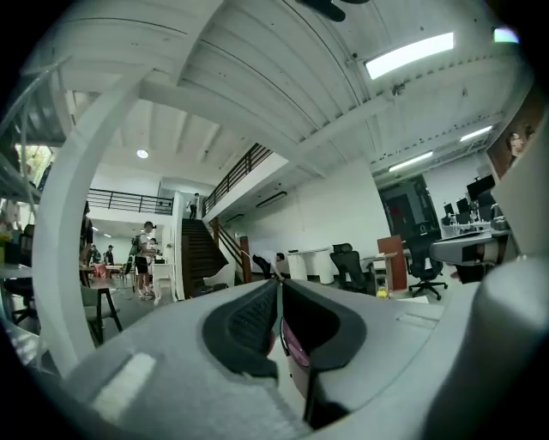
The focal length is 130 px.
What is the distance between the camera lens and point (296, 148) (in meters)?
2.081

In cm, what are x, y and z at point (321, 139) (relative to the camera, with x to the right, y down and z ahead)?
(72.0, -123.5, 184.9)

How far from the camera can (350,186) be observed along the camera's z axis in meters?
2.612

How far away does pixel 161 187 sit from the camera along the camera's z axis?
458.6 cm

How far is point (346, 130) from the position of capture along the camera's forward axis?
1.617 meters

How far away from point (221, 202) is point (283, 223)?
217.4cm

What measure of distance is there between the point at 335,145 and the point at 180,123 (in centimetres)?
515.8

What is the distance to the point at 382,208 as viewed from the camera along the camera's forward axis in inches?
84.88

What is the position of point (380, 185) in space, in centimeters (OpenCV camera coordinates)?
(352.2, -105.2, 363.8)

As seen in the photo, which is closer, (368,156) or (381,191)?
(368,156)

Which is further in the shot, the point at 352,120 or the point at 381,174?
the point at 381,174

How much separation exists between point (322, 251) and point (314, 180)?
1794 mm

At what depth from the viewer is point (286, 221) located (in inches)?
145.33

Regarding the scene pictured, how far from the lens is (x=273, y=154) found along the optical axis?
2.474 metres

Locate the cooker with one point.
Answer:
(292, 343)

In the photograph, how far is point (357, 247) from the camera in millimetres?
2388

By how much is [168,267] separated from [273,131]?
119.97 inches

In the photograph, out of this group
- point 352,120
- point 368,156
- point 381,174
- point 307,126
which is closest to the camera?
point 352,120
